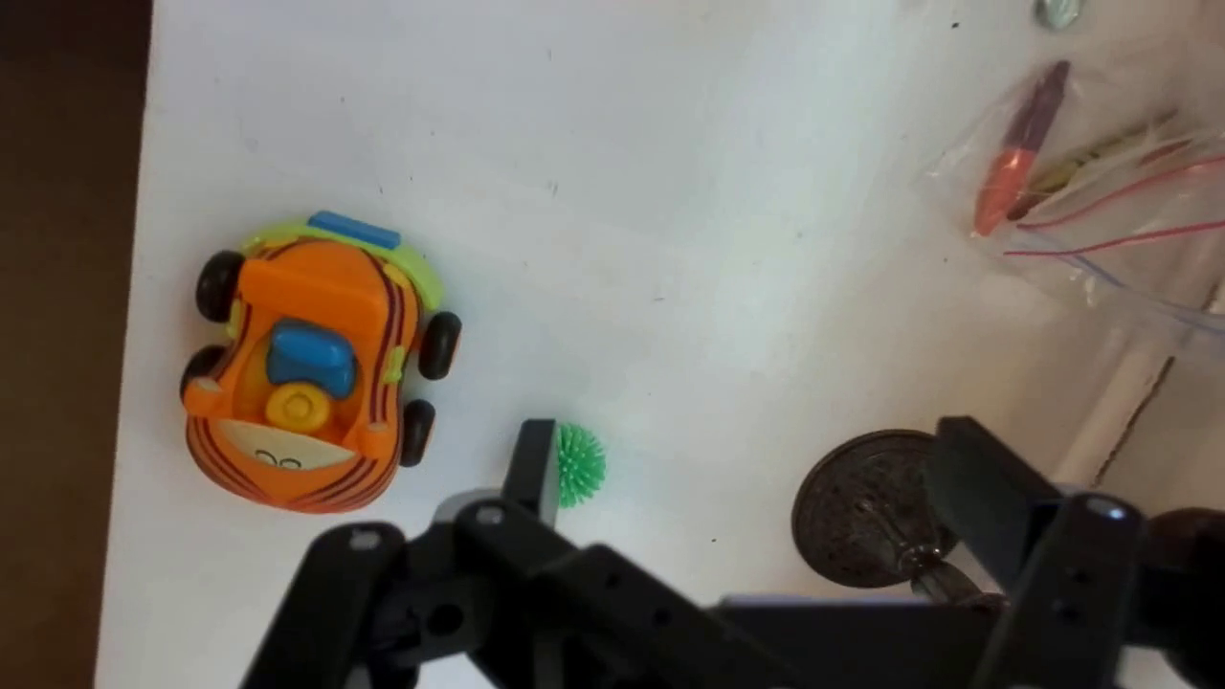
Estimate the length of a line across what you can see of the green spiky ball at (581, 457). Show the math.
Real size ≈ 3.2 cm
Edge pixels: (581, 427), (581, 502)
Apparent size = 502 - 427 = 75 px
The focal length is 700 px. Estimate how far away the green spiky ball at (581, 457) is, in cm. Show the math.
Distance from the camera = focal length · real size / apparent size = 700 · 3.2 / 75 = 29.9 cm
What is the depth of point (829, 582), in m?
0.374
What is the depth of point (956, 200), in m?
0.303
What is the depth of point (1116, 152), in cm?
29.9
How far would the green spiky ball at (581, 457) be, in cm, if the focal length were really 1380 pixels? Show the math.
Distance from the camera = focal length · real size / apparent size = 1380 · 3.2 / 75 = 58.9 cm
